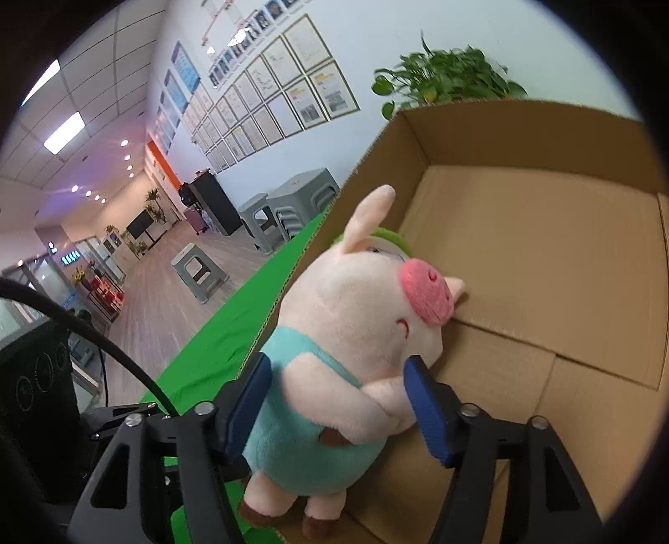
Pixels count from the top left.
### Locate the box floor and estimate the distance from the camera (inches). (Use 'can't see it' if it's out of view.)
(544,293), 5.3in

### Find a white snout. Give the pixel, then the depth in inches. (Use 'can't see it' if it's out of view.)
can't see it

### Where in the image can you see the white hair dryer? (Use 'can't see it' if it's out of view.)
can't see it

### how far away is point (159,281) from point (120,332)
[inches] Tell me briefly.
Close to 43.5in.

